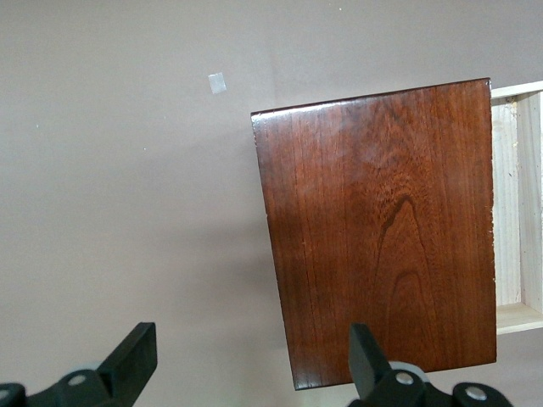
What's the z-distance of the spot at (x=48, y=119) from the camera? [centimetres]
55.0 cm.
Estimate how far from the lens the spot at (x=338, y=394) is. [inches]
25.7 in.
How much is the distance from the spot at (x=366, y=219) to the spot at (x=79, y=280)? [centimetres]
53.4 cm.
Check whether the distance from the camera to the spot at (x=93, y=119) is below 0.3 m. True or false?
False.
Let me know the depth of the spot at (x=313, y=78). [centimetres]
54.1 cm.
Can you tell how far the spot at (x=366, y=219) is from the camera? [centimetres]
37.2 cm.
